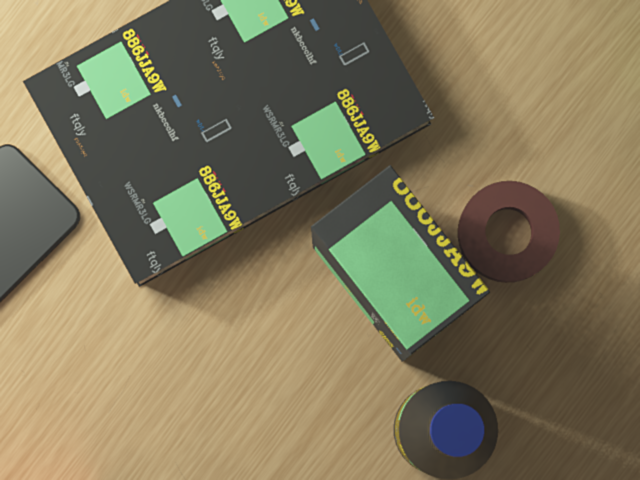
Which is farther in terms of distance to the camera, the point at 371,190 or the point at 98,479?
the point at 98,479

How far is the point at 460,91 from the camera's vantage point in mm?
1568

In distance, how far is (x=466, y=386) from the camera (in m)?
1.409

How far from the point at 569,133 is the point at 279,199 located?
8.01 inches

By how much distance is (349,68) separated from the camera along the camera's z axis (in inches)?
60.41

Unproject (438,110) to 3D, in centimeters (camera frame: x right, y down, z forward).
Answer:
(8.0, -8.7, 156.7)

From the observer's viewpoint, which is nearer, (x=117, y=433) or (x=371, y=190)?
(x=371, y=190)

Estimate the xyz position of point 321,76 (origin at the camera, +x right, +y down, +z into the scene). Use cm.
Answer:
(0.1, -10.8, 153.4)

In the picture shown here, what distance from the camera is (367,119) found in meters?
1.532

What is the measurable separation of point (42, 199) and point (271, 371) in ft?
0.629

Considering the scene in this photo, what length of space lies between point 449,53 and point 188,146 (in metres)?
0.190

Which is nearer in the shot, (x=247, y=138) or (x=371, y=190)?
(x=371, y=190)

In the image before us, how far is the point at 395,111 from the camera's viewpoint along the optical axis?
153.2cm

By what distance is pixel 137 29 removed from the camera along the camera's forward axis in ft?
5.043

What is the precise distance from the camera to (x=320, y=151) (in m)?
1.530

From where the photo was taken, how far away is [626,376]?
5.092 feet

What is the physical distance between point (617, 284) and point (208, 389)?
11.14 inches
